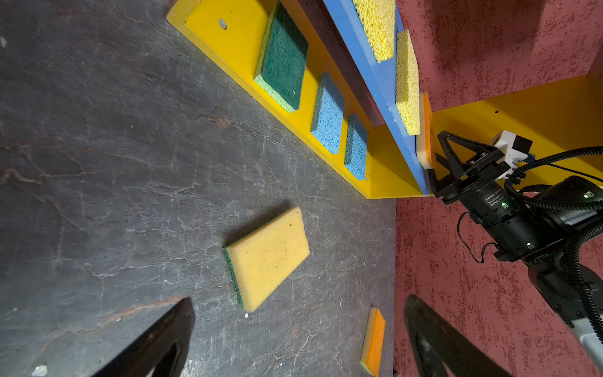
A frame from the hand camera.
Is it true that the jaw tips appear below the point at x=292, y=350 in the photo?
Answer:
no
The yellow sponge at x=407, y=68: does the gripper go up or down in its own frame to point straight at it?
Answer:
up
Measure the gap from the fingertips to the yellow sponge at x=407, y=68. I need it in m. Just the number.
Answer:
0.308
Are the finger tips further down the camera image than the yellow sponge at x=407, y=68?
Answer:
yes
